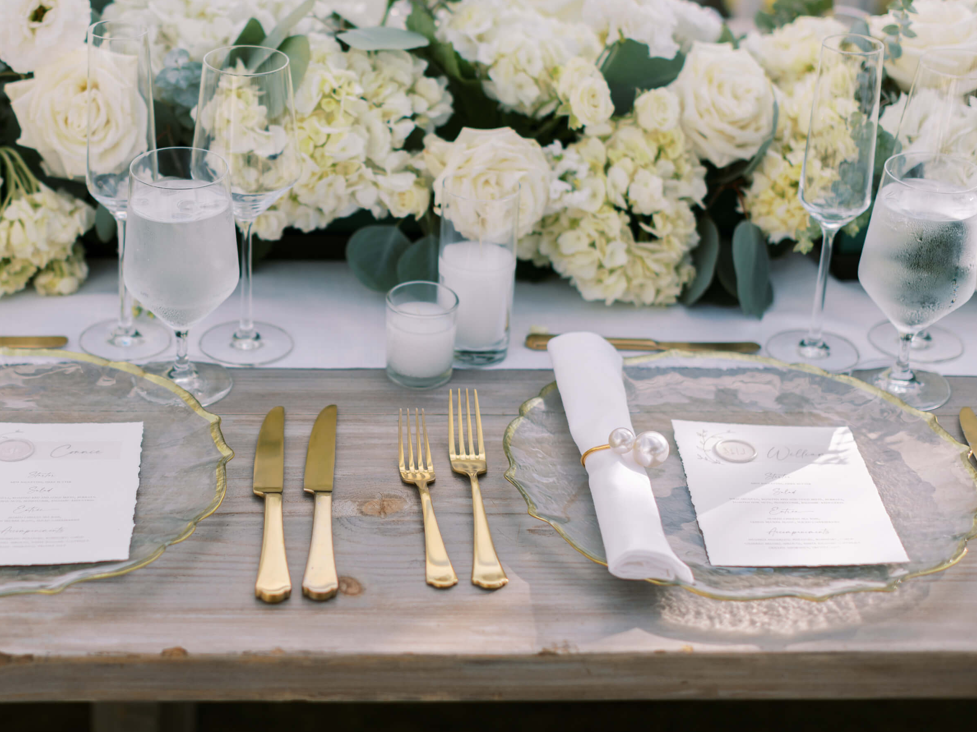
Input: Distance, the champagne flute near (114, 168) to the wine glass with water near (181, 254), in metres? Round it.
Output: 0.1 meters.
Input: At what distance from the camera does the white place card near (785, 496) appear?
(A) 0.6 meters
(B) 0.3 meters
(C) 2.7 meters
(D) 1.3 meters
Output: (D) 1.3 meters
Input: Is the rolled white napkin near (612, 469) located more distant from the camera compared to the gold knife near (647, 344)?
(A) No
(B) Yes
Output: (A) No
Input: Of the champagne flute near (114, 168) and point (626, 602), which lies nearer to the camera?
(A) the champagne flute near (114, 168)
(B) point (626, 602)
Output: (B) point (626, 602)
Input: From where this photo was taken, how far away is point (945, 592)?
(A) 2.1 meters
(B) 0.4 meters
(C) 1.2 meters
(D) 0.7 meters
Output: (C) 1.2 meters
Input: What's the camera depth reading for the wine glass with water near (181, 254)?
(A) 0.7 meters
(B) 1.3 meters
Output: (B) 1.3 meters
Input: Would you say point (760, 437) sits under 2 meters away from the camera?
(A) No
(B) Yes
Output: (B) Yes
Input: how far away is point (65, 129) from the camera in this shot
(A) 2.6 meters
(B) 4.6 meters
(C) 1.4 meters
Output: (C) 1.4 meters
